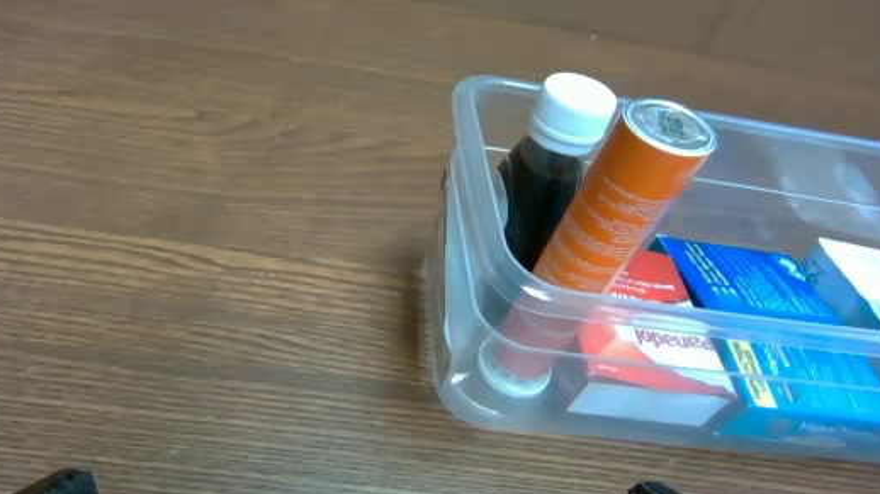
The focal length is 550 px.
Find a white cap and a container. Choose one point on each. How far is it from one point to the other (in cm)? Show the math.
White cap: pixel (578, 102), depth ≈ 20.9 cm
Container: pixel (795, 185), depth ≈ 27.7 cm
Difference in the image plane ≈ 13.9 cm
Depth difference = 27.7 - 20.9 = 6.8 cm
Total distance = √(difference in the image plane² + depth difference²) = √(13.9² + 6.8²) = 15.5 cm
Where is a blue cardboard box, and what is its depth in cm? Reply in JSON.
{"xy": [743, 280], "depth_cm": 28.4}
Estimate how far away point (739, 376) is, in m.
0.239
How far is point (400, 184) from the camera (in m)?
0.347
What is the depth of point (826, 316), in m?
0.275
